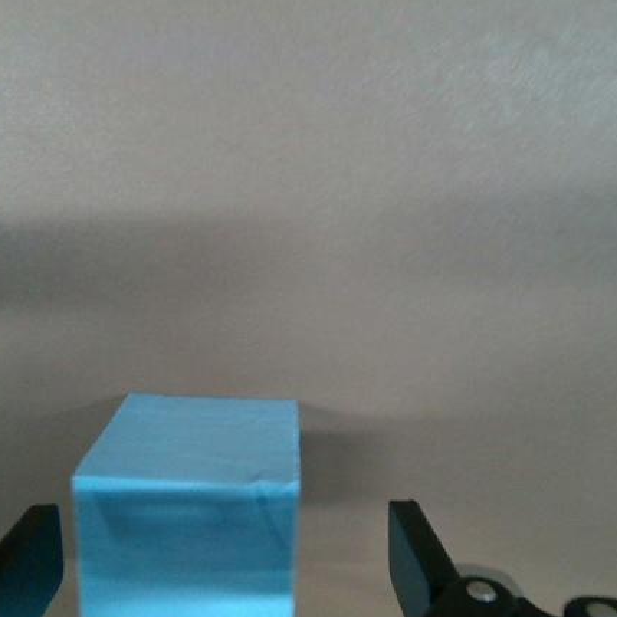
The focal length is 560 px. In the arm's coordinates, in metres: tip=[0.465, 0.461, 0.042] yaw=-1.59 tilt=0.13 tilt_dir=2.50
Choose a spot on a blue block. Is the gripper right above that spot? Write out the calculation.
Blue block: pixel (187, 531)
Spot straight below the gripper: (225, 512)
Gap right in the picture ≈ -0.006 m
Gap up in the picture ≈ 0.008 m (as if seen from straight overhead; perspective puts the point's pixel below the landing spot)
Picture right, in the arm's axes = (cos(yaw), sin(yaw)) = (cos(-1.59), sin(-1.59)) = (-0.019, -1.000)
Picture up, in the arm's axes = (-sin(yaw), cos(yaw)) = (1.000, -0.019)
Move = gap right × picture right + gap up × picture up = -0.006 × (-0.019, -1.000) + 0.008 × (1.000, -0.019) = (0.008, 0.006) m
New position = tip + move = (0.465, 0.461) + (0.008, 0.006) = (0.473, 0.467) m
Length of the move = √(0.008² + 0.006²) = 0.010 m
Lined up (within 0.02 m)? 0.010 < 0.02, so yes
